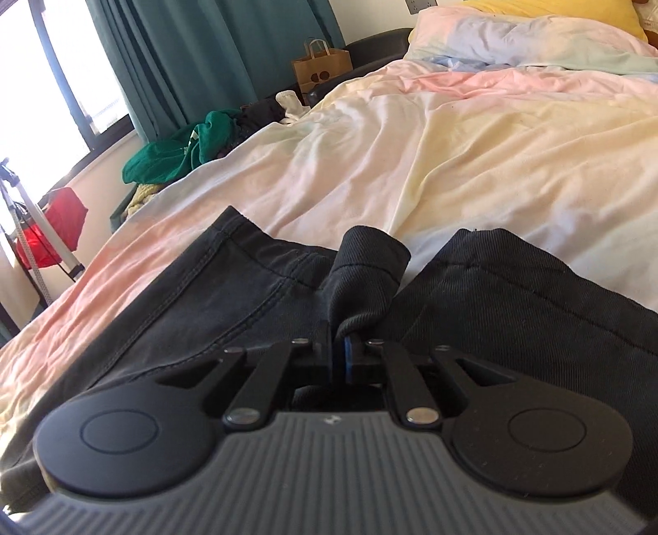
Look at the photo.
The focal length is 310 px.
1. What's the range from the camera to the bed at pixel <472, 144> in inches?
The bed at pixel <472, 144> appears at a camera distance of 11 inches.
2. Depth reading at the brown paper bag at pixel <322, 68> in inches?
The camera is separated from the brown paper bag at pixel <322, 68> by 50 inches.
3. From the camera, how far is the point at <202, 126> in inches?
The point at <202, 126> lies at roughly 40 inches from the camera.
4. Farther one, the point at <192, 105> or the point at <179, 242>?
Comparing the point at <179, 242> and the point at <192, 105>, the more distant object is the point at <192, 105>.
